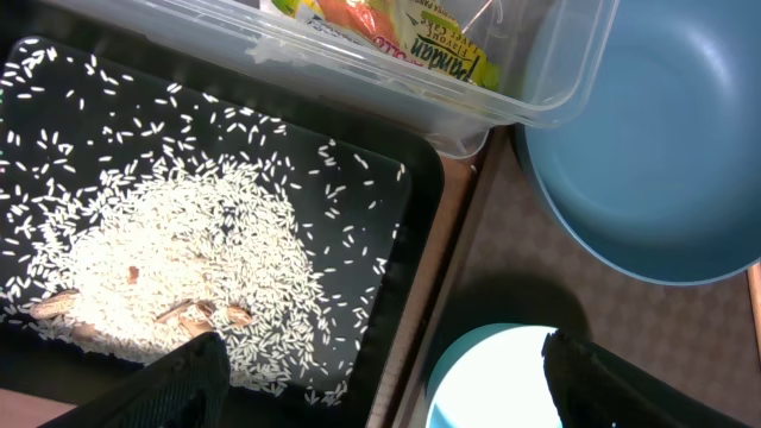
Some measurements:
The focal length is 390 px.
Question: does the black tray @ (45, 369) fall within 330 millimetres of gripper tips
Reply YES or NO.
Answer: YES

